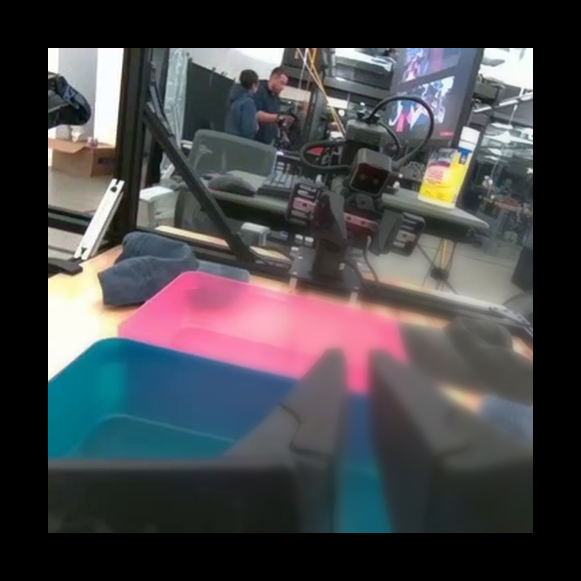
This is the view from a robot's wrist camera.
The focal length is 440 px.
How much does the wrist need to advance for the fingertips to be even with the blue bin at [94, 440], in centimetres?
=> 17.6 centimetres or so.
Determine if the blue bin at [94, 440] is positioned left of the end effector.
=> Yes.
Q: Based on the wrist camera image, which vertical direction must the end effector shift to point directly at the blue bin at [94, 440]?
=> Head down to aim at the blue bin at [94, 440].
